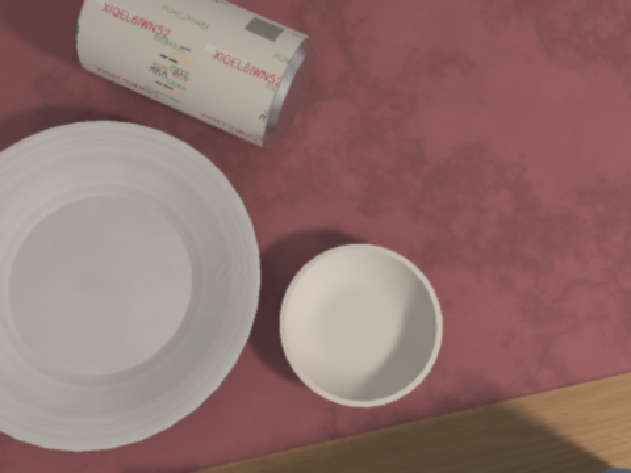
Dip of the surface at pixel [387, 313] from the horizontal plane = 0 deg
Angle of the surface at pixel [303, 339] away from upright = 49 deg
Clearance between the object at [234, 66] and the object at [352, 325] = 67 millimeters
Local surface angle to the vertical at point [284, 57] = 83 deg
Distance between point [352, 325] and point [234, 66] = 154 millimeters
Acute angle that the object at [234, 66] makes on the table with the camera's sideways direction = 24 deg
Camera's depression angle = 76 deg
